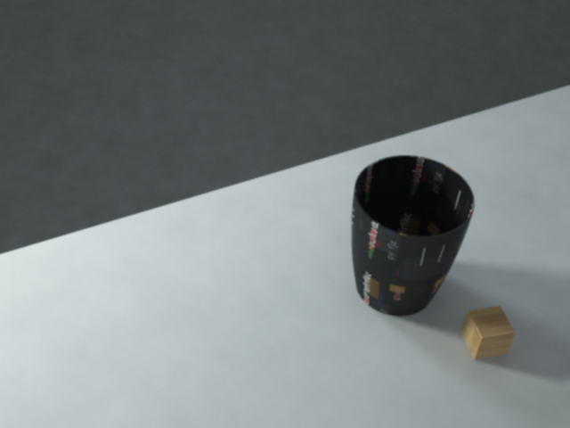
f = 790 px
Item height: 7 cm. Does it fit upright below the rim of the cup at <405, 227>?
Yep.
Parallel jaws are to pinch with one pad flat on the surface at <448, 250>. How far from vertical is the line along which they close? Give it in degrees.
Around 87°.
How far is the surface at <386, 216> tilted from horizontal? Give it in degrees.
Around 82°.
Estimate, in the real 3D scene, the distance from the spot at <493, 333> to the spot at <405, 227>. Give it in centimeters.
Around 11 cm.
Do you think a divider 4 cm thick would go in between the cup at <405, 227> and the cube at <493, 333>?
Nope.
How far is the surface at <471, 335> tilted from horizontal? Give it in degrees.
Around 90°.
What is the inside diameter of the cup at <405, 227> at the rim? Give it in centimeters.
Around 8 cm.
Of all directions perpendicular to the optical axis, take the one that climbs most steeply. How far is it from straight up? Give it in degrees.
Around 44°.
